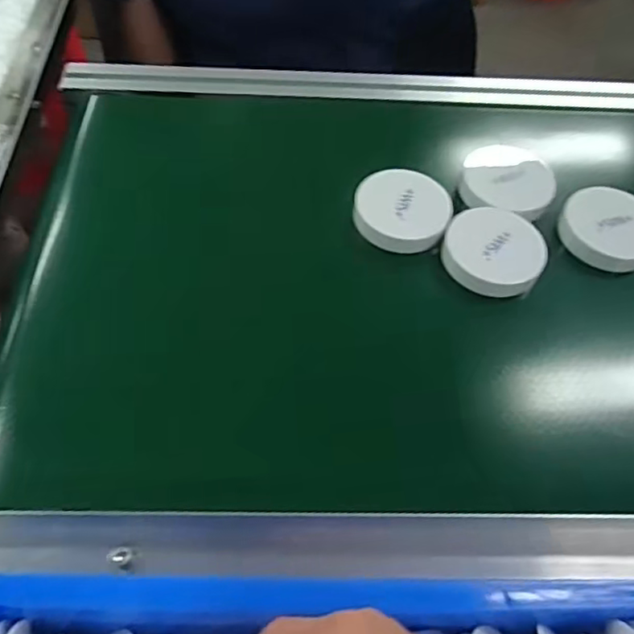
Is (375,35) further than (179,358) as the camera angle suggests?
Yes

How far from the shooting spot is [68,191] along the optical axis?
503mm

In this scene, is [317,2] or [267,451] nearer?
[267,451]

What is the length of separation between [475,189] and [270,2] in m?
0.526

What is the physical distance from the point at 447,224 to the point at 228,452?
25.4 centimetres

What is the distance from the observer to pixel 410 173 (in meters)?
0.504

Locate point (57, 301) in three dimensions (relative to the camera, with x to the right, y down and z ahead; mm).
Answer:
(-204, -12, 467)

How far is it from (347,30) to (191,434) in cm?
64.5

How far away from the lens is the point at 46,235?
0.483 metres

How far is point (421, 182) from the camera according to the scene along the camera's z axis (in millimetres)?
500

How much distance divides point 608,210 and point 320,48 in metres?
0.546

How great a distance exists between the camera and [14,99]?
54.5cm

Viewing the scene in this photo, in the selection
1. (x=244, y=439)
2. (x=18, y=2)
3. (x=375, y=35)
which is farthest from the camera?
(x=375, y=35)

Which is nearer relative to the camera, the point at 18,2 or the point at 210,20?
the point at 18,2

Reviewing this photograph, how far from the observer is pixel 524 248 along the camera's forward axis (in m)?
0.469

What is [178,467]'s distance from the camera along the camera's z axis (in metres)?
0.475

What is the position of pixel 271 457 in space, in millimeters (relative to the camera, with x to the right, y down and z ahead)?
(-36, 111, 476)

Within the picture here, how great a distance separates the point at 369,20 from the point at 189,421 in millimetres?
634

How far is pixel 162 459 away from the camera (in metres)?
0.474

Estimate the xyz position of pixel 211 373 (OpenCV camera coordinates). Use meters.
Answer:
(-0.087, 0.047, 0.491)

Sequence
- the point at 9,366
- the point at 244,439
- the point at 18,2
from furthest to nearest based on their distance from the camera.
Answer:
1. the point at 18,2
2. the point at 244,439
3. the point at 9,366

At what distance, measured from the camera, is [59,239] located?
0.483 metres

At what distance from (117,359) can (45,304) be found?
6.9 centimetres
